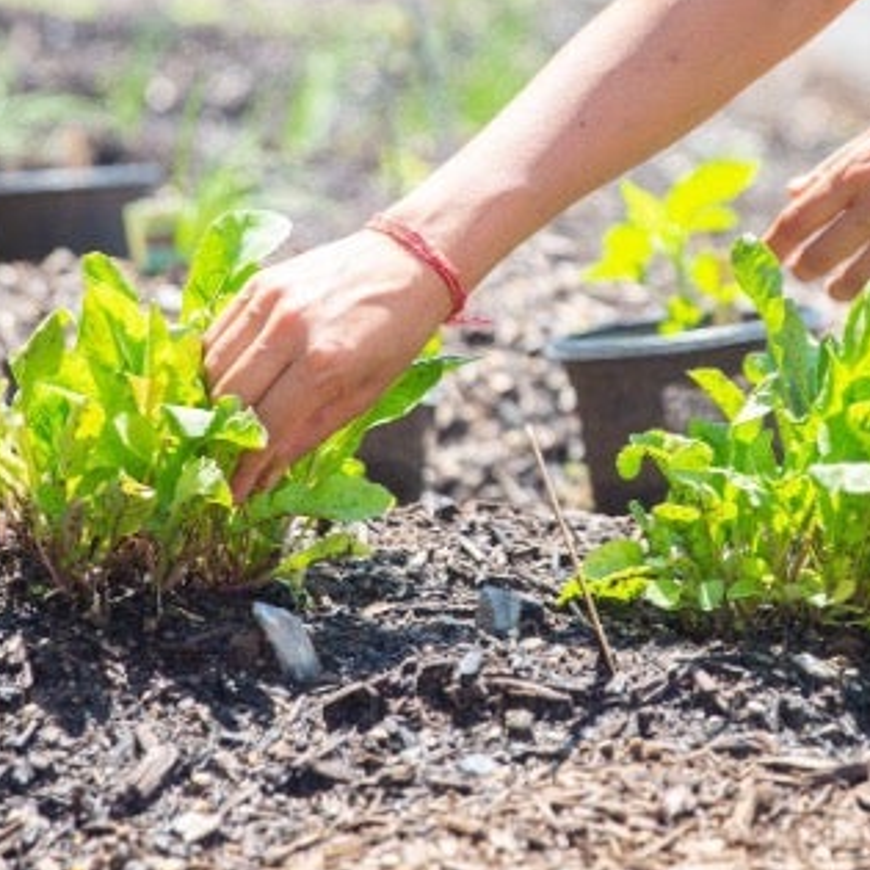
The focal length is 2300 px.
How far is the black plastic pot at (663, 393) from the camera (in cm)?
248.0
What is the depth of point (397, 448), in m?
2.584
